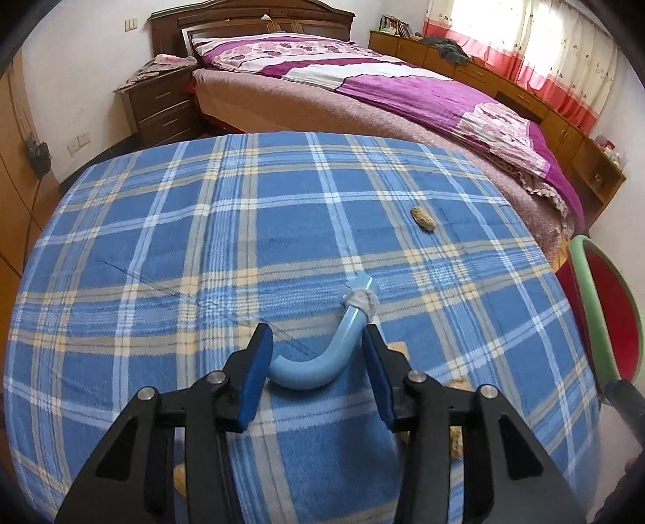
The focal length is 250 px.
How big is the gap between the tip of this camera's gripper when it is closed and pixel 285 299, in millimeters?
27

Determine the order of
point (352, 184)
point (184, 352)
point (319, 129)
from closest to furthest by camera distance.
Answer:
1. point (184, 352)
2. point (352, 184)
3. point (319, 129)

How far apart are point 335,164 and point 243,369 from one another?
0.678ft

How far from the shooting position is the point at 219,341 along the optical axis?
0.121 meters

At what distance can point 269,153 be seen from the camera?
231 millimetres

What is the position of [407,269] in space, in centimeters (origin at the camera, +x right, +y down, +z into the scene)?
(6.0, 0.2, 16.3)

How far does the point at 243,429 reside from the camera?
0.065m

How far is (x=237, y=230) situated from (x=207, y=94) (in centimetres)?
137.4

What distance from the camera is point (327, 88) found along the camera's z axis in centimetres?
71.6

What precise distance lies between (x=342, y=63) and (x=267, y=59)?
407mm

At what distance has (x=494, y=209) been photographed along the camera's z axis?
22.8 centimetres

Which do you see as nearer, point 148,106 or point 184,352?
point 184,352

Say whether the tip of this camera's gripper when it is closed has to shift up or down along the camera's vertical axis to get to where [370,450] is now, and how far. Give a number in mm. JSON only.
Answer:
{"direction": "down", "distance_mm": 56}

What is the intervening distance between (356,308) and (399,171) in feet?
0.570

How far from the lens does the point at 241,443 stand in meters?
0.092

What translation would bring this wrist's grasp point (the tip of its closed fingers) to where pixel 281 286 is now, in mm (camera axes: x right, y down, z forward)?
(-22, -23, 15)

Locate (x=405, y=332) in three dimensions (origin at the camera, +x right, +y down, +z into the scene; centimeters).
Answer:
(5.1, 3.9, 13.6)

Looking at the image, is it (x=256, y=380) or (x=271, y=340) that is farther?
(x=271, y=340)

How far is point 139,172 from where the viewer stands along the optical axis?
0.663 feet

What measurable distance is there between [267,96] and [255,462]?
106.3 centimetres

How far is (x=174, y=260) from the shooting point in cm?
14.7

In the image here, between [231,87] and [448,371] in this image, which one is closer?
[448,371]

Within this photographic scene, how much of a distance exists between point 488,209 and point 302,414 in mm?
268

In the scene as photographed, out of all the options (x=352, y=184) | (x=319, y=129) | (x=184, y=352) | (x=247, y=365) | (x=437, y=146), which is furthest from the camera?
(x=319, y=129)

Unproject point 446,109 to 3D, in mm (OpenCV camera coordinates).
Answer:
(381, -471, 563)

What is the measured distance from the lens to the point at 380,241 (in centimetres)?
17.5

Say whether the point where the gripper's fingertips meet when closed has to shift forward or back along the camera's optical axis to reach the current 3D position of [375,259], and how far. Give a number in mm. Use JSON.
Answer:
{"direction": "forward", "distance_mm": 34}
